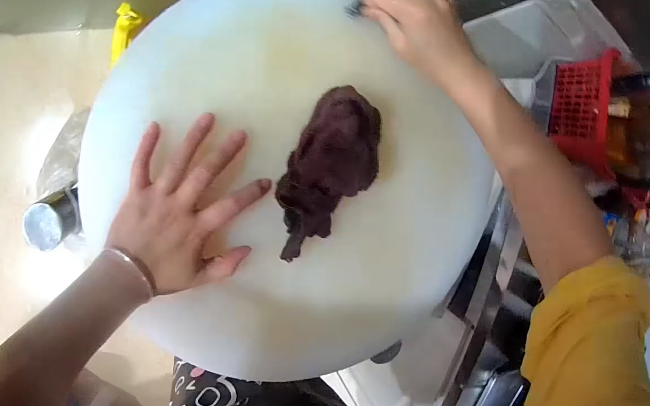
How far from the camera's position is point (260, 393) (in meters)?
0.43

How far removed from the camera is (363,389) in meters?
0.83

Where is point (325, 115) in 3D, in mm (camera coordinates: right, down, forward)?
(0, -67, 256)

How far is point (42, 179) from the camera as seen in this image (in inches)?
13.72

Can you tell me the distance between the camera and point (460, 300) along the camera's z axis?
0.59 m

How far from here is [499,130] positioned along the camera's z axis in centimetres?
24.3

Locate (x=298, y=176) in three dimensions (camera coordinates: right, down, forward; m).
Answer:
(-0.020, -0.020, 0.254)

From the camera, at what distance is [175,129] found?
0.825 feet

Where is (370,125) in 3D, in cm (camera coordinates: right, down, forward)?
(3.5, -6.2, 26.7)

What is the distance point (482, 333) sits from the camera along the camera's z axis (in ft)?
1.63

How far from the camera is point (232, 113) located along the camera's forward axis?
0.26 m

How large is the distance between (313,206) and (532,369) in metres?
0.22

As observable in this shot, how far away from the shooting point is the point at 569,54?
0.39 meters
